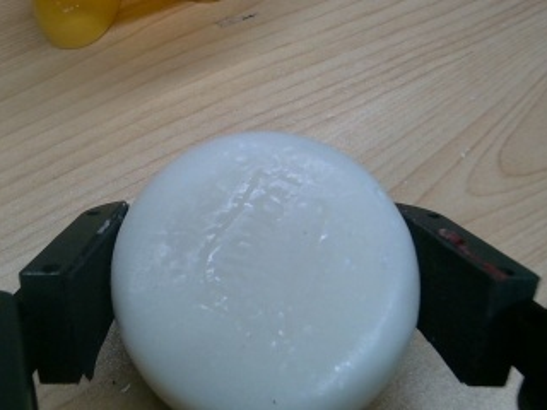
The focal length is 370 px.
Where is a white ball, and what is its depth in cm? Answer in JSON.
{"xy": [265, 269], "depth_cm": 7.1}
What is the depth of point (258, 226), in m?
0.07
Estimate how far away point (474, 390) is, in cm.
9.2
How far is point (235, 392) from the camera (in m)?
0.06
